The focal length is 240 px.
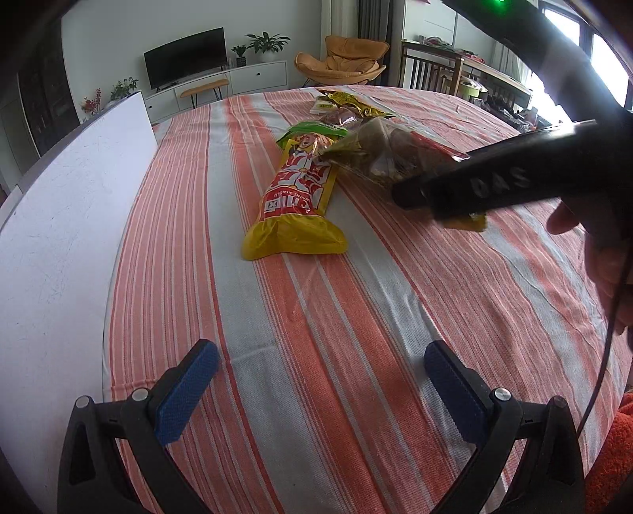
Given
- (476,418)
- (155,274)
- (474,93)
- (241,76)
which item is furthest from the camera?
(241,76)

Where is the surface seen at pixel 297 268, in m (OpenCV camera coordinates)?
(-0.013, -0.002, 0.141)

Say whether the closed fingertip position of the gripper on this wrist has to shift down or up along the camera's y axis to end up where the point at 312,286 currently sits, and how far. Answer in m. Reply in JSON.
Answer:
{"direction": "up", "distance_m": 0.027}

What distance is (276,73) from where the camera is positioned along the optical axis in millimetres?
1899

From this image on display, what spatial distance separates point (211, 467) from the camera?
7.5 centimetres

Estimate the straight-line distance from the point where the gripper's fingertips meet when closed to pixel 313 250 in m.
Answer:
0.049

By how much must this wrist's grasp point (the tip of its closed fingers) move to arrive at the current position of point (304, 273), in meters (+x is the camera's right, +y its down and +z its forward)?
(-0.009, -0.034, 0.008)

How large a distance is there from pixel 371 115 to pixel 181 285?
0.285 m

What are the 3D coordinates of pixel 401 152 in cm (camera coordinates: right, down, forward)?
(5.3, -7.8, 14.0)

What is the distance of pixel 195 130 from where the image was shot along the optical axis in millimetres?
290

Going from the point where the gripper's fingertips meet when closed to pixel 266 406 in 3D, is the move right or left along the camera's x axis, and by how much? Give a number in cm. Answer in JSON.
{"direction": "left", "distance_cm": 2.4}

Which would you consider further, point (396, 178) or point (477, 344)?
point (396, 178)

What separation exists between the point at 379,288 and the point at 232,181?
6.15 inches

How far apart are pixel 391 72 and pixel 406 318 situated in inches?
105.67

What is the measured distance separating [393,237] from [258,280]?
0.296ft

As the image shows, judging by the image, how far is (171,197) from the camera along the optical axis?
0.188 metres

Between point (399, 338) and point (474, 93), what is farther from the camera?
point (474, 93)

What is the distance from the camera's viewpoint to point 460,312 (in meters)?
0.123

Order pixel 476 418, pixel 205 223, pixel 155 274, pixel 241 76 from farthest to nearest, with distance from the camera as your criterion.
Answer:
pixel 241 76, pixel 205 223, pixel 155 274, pixel 476 418

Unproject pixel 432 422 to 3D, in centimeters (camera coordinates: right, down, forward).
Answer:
(5.2, 7.1, 8.9)

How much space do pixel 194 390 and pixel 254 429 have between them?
0.032m

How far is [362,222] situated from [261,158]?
0.130 meters

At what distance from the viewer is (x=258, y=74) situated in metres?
1.846

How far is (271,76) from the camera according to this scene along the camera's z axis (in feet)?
6.251

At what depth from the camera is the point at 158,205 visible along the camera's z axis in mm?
183

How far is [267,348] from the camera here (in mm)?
113

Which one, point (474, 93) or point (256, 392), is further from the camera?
point (474, 93)
